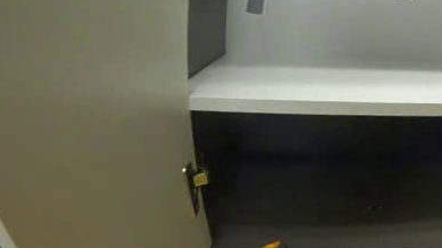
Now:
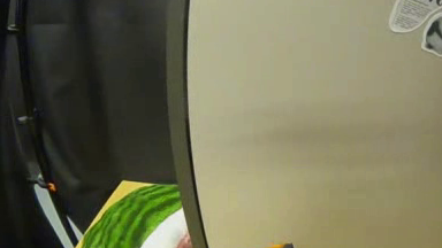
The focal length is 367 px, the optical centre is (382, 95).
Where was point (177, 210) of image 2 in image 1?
hidden
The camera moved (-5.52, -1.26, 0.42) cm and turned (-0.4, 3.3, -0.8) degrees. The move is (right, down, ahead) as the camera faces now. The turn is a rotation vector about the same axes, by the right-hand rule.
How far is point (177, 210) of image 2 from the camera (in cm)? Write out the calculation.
Match in image 1: hidden, so can't triangulate
Depth ≈ 41.5 cm
